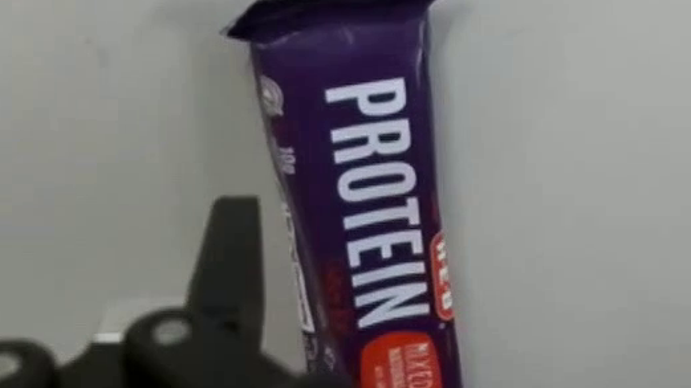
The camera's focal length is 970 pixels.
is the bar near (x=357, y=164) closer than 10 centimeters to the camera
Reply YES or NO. NO.
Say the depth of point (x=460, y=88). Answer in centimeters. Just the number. 22.5
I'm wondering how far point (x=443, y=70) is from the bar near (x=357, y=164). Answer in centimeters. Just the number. 3.3
